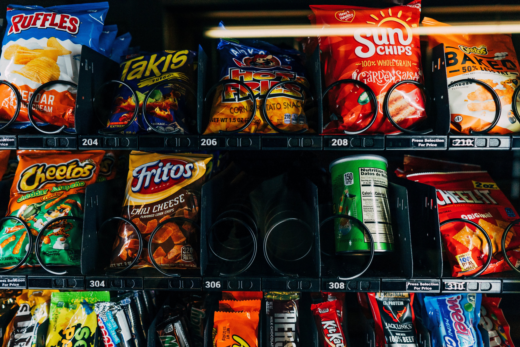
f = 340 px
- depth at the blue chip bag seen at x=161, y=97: 44.2 cm
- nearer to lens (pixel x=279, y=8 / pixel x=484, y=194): pixel x=484, y=194
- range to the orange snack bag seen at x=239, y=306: 47.0 cm
